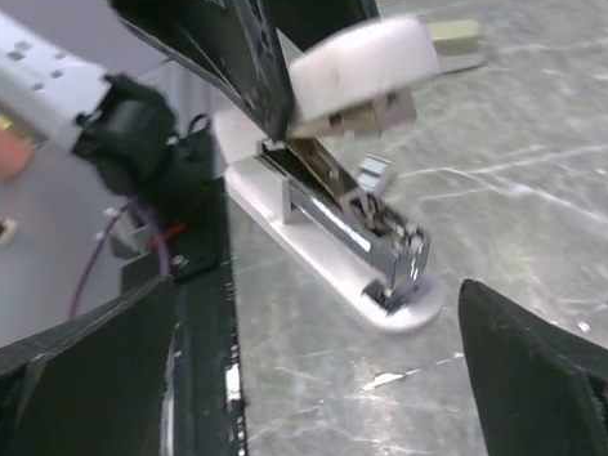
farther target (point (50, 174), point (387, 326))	point (50, 174)
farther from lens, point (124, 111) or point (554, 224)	point (124, 111)
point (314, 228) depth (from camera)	17.3 cm
